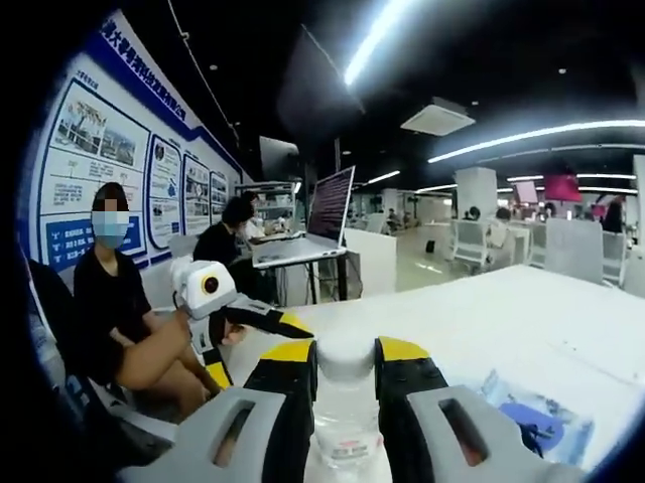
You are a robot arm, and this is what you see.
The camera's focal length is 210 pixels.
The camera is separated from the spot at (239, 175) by 4.85 m.
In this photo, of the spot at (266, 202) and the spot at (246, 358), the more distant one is the spot at (266, 202).
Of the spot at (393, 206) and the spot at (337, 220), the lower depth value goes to the spot at (337, 220).
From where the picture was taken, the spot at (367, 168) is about 5.23 m away.
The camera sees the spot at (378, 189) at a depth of 5.27 m.
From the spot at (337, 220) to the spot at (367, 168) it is 5.01 m.
